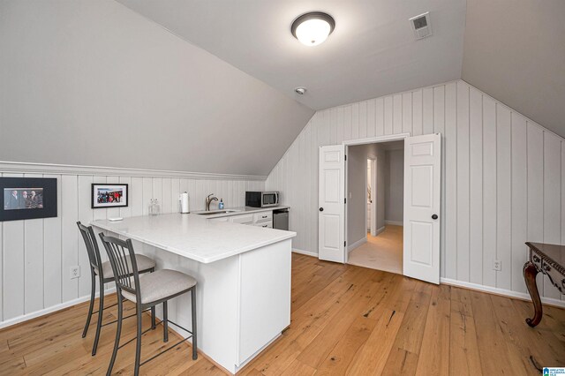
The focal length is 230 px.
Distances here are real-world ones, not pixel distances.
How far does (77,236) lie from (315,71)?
10.6 feet

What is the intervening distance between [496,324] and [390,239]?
345cm

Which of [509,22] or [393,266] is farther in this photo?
[393,266]

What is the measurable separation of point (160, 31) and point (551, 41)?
2.86 metres

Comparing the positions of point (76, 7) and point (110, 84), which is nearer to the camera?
point (76, 7)

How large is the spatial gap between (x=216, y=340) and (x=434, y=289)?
2.70m

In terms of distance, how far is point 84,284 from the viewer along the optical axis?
2.55 m

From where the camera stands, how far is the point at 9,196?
82.1 inches

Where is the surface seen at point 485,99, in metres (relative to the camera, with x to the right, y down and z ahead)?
(2.46, -1.08, 2.82)

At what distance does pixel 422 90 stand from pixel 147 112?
3.48m

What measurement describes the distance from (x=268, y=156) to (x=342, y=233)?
193 centimetres

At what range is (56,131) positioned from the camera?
83.4 inches

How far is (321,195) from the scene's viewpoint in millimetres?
3990

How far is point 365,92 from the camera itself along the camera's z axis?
3344 mm

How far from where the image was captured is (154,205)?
3.09 m

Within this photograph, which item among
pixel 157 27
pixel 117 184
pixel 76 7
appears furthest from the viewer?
pixel 117 184

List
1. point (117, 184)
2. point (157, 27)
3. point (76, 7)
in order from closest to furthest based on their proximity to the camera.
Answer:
point (76, 7)
point (157, 27)
point (117, 184)

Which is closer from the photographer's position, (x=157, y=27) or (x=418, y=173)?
(x=157, y=27)

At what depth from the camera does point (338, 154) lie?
12.5ft

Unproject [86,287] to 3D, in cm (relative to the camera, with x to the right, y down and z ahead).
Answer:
(-216, 110, 256)

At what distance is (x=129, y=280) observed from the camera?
1558 mm

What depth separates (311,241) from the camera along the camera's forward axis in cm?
430

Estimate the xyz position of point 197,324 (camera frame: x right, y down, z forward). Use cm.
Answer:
(-67, 107, 182)
